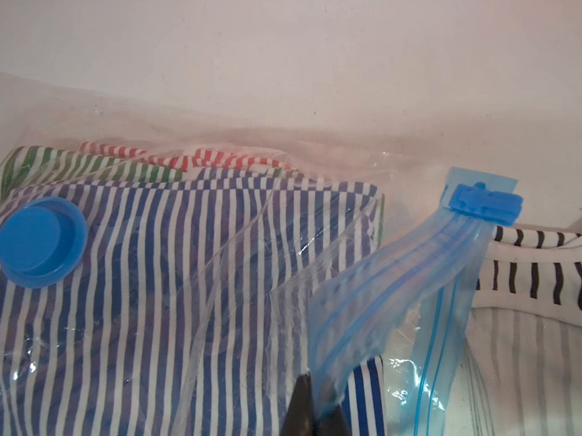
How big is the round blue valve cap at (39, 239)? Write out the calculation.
Actual size ≈ 4.5 cm
Opposite edges: (15, 212), (69, 273)
Apparent size = √((69 − 15)² + (273 − 212)²) = 81 px
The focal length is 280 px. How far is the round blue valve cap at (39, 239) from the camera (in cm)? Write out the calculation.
Depth = focal length × actual size / apparent size = 280 × 4.5 / 81 = 15.6 cm
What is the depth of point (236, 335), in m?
0.18
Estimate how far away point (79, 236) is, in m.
0.17
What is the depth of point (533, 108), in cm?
25.8
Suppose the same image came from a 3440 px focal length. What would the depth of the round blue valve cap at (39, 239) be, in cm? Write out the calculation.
Depth = focal length × actual size / apparent size = 3440 × 4.5 / 81 = 191.1 cm
